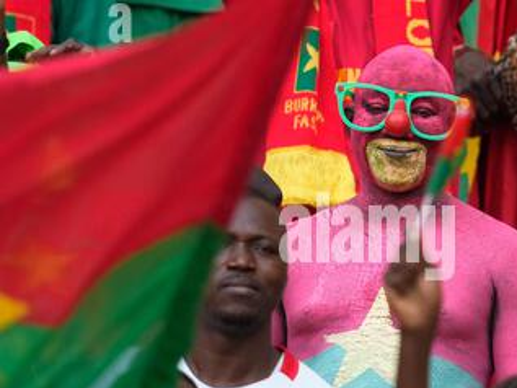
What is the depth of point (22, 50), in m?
11.72
